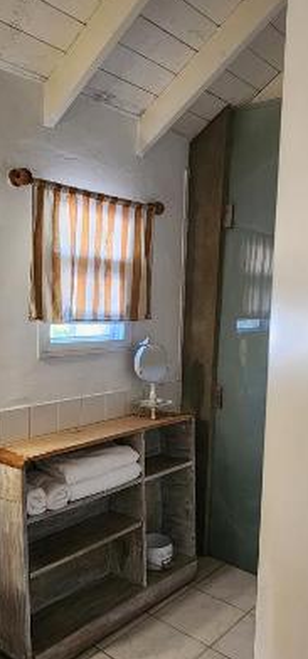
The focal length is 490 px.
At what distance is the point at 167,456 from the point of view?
2650 millimetres

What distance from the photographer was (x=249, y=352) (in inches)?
98.3

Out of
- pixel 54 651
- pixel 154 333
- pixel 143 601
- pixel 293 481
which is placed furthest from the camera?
pixel 154 333

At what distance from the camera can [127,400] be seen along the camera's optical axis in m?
2.46

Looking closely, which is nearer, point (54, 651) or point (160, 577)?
point (54, 651)

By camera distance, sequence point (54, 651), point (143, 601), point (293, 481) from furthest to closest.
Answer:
1. point (143, 601)
2. point (54, 651)
3. point (293, 481)

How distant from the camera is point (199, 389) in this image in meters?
2.70

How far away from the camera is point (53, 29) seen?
1.84m

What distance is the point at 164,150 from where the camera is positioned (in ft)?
8.42

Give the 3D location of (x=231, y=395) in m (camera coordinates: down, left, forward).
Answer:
(0.36, -0.41, 2.57)

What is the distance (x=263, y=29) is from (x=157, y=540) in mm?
2422

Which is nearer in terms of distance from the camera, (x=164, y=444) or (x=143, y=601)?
(x=143, y=601)

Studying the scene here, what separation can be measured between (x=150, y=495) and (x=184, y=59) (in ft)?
6.92

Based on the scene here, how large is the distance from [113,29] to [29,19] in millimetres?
287

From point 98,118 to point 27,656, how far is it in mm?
2203

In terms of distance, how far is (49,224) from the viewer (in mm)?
2038

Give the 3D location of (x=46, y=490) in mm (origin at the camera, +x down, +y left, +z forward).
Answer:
(622, 410, 1841)

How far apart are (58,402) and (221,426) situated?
95cm

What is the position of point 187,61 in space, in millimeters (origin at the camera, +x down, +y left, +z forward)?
(-1135, -147, 2197)

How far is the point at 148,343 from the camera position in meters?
2.46

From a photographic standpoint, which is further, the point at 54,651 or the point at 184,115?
the point at 184,115

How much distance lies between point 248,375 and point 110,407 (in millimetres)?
724

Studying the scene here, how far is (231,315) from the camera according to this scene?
102 inches
